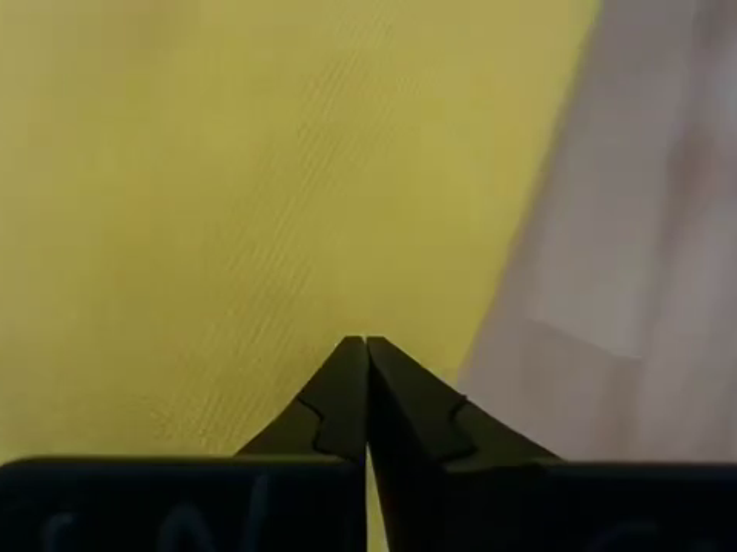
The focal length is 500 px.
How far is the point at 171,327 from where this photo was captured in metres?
0.106

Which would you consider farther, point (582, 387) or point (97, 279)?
point (582, 387)

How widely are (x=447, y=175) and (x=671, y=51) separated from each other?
0.348 feet

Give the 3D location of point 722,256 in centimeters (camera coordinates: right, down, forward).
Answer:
(12.0, -0.6, 17.8)

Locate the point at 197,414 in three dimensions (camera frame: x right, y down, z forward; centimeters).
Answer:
(-3.8, 3.0, 10.6)

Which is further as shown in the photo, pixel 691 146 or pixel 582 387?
pixel 691 146

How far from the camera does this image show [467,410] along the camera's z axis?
73 millimetres

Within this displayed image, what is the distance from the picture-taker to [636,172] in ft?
0.549

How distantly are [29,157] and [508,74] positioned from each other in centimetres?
12.9

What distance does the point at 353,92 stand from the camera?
13.0cm

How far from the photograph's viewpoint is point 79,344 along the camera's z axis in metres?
0.098

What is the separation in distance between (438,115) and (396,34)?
25 millimetres

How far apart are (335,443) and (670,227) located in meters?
0.154

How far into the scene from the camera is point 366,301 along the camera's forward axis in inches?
4.90

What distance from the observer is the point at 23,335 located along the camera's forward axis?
9.4 centimetres

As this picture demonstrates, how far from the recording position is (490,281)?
139 mm

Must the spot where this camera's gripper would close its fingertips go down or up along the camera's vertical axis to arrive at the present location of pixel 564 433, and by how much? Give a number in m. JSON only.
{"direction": "down", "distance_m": 0.024}

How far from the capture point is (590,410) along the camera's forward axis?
14.9cm

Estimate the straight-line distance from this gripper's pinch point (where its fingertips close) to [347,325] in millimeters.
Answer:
16

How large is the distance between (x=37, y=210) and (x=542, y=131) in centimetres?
13.6

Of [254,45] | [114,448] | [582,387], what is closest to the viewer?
[114,448]

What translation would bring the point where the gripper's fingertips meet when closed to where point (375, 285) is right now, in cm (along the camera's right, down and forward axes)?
(0.1, -1.8, 1.6)

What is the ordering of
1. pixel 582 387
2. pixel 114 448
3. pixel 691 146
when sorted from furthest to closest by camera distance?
pixel 691 146
pixel 582 387
pixel 114 448

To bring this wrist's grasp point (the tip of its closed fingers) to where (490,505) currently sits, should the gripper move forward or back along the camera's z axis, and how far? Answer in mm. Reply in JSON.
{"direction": "back", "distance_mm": 61}

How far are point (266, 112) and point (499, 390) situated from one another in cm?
9.5

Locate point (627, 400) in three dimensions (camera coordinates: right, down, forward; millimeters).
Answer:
(77, 38, 155)

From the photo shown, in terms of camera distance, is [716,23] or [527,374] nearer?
[527,374]
